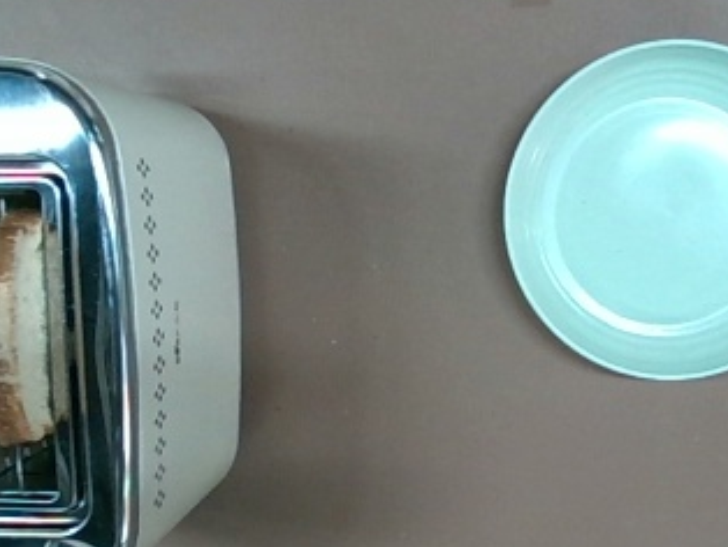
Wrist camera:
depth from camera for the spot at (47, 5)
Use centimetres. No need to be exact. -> About 58 centimetres.
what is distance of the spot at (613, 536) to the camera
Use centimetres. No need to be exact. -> About 56 centimetres.
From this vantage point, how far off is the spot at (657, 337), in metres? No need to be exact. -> About 0.53 metres.
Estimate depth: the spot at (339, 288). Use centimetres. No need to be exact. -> About 57 centimetres.
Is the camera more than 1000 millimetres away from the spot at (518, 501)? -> No.
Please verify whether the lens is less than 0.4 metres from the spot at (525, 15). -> No.
